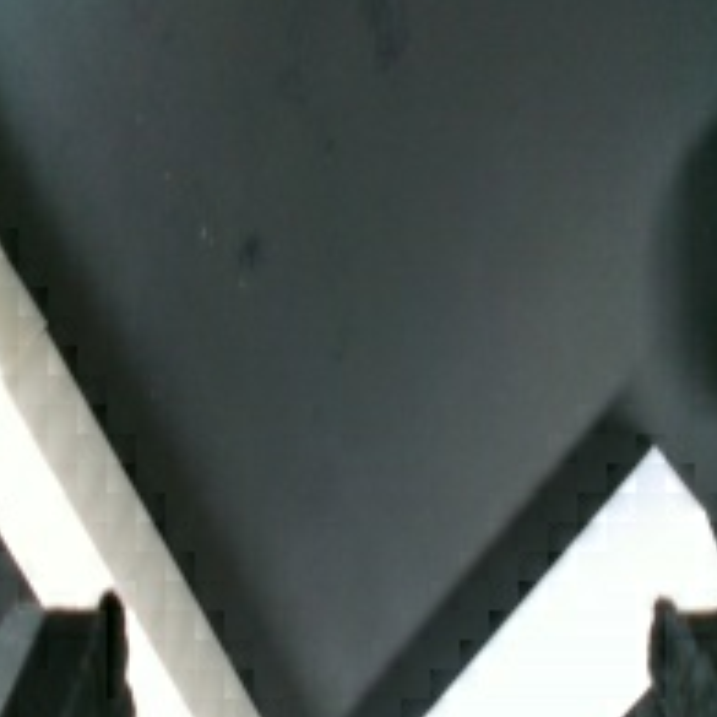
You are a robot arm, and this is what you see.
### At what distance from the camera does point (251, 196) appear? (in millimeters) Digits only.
190

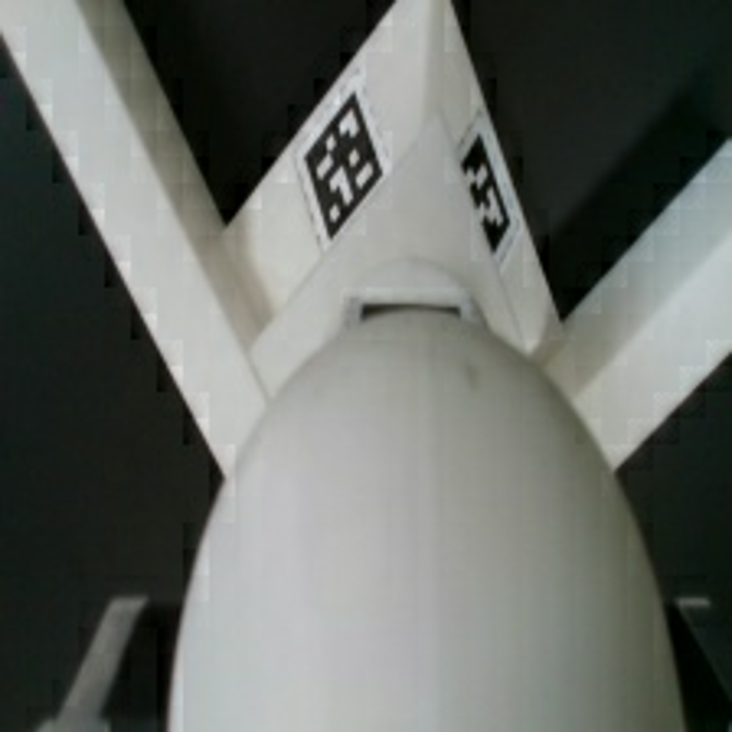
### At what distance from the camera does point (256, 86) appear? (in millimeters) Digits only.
173

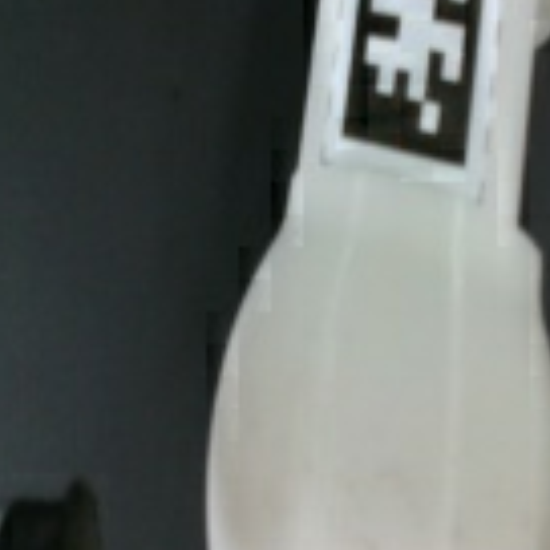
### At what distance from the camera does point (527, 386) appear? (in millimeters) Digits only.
84

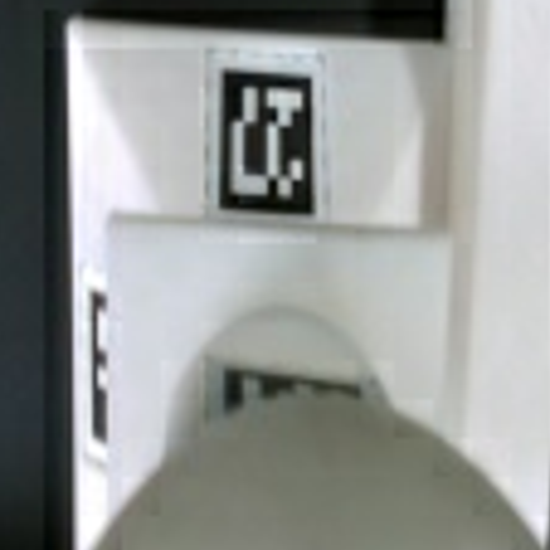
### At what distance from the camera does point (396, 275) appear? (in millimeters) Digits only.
126

